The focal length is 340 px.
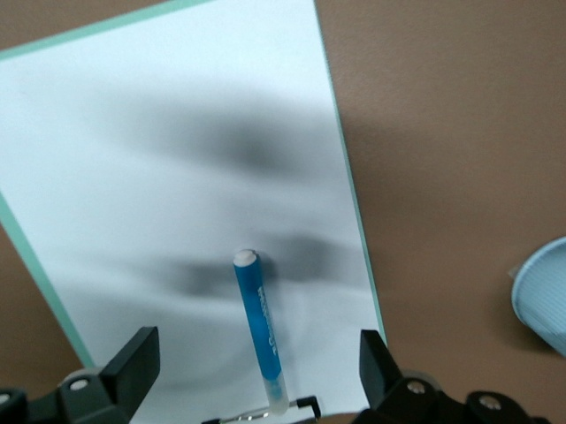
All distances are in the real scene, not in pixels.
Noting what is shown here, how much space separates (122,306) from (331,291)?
147 millimetres

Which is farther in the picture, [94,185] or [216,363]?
[216,363]

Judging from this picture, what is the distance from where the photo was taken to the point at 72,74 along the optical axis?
0.633 feet

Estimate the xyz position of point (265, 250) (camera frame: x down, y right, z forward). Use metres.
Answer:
(0.025, -0.013, 0.230)

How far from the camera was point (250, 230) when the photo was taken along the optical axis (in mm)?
225

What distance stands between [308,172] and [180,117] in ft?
0.274

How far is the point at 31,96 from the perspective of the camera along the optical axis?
0.195m

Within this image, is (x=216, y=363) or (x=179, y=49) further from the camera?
(x=216, y=363)

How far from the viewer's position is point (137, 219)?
220 mm

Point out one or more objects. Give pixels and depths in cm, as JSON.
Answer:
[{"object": "marker", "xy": [258, 332], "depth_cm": 23.3}]

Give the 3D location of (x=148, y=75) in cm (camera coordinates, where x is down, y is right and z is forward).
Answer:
(-7.9, -7.8, 19.4)

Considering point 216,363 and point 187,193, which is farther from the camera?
point 216,363

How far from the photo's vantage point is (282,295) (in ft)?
0.791

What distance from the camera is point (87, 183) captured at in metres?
0.212

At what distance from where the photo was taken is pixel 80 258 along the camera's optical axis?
22.7 centimetres

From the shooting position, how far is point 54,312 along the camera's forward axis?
0.786ft

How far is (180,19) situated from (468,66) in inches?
6.61

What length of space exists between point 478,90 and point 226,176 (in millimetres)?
162
